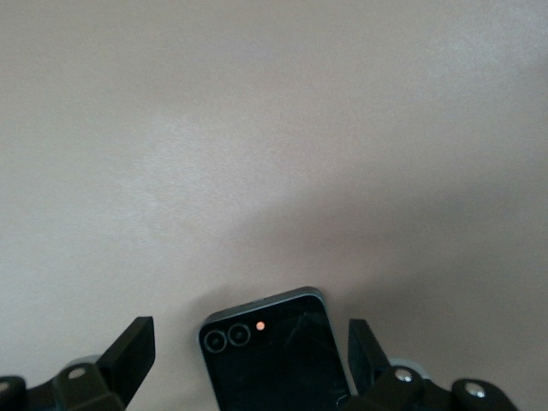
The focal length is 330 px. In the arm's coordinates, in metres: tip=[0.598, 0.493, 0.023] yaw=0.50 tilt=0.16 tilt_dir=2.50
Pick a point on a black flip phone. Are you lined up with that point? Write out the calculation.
Black flip phone: pixel (269, 348)
Spot straight below the gripper: (258, 316)
Offset right in the image ≈ 0.005 m
Offset up in the image ≈ -0.018 m
Image right, in the arm's axes = (cos(yaw), sin(yaw)) = (cos(0.50), sin(0.50)) = (0.878, 0.479)
Image up, in the arm's axes = (-sin(yaw), cos(yaw)) = (-0.479, 0.878)
Move = offset right · image right + offset up · image up = 0.005 · (0.878, 0.479) + (-0.018) · (-0.479, 0.878) = (0.013, -0.013) m
Goal = tip + move = (0.598, 0.493) + (0.013, -0.013) = (0.611, 0.480) m
Distance to move = √(0.013² + (-0.013)²) = 0.018 m
Lined up (within 0.02 m)? 0.018 < 0.02, so yes
